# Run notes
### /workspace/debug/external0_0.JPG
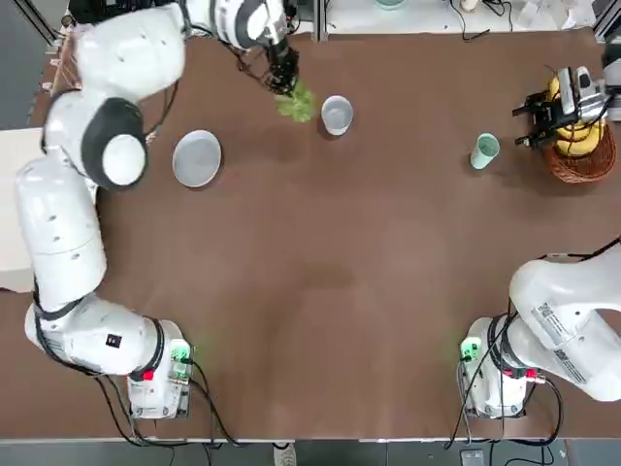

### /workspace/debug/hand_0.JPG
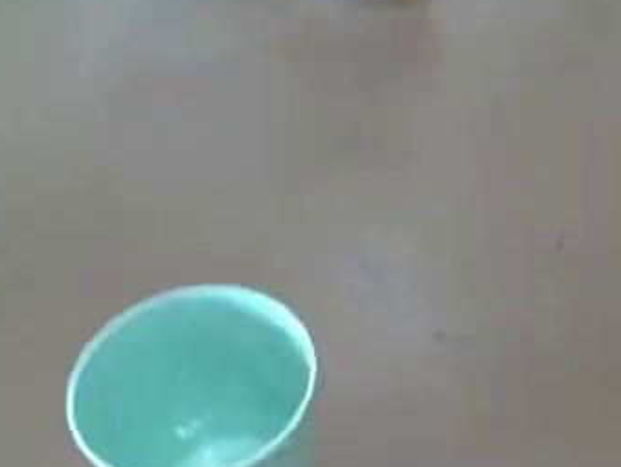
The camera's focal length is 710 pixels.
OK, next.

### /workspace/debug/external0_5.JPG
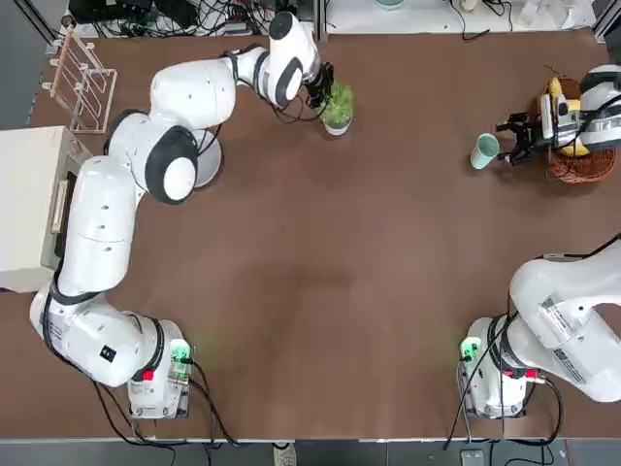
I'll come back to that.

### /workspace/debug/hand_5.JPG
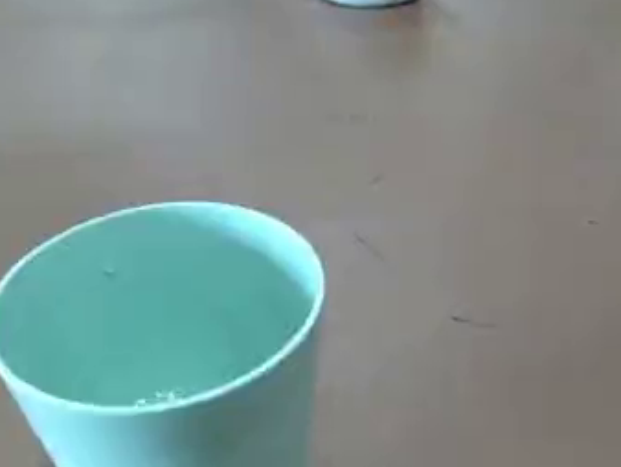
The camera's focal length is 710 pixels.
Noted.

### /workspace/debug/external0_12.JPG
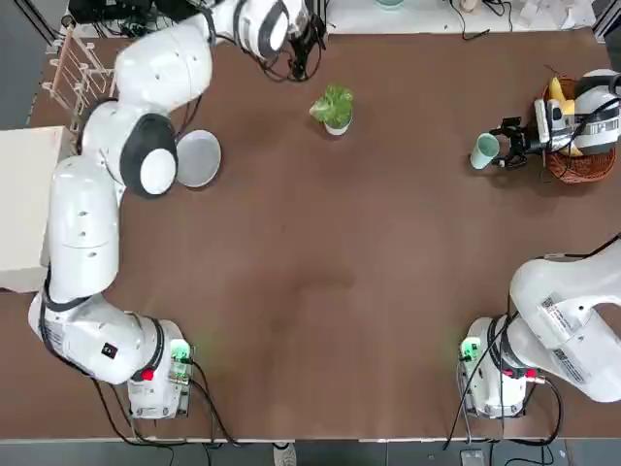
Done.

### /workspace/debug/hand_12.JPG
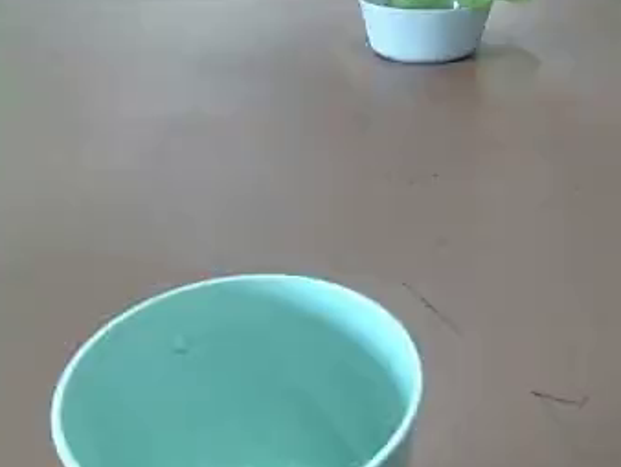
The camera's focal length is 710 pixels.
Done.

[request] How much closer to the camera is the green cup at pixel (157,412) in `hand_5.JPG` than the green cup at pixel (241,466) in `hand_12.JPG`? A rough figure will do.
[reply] 68 mm
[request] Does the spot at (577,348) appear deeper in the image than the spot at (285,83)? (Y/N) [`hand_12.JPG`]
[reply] N
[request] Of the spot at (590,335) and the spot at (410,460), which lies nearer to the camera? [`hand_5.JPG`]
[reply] The spot at (410,460)
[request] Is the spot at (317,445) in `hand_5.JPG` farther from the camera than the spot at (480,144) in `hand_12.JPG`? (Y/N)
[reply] N
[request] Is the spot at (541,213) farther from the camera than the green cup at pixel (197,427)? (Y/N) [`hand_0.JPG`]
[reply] Y
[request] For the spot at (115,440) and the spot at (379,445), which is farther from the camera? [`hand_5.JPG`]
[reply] The spot at (379,445)
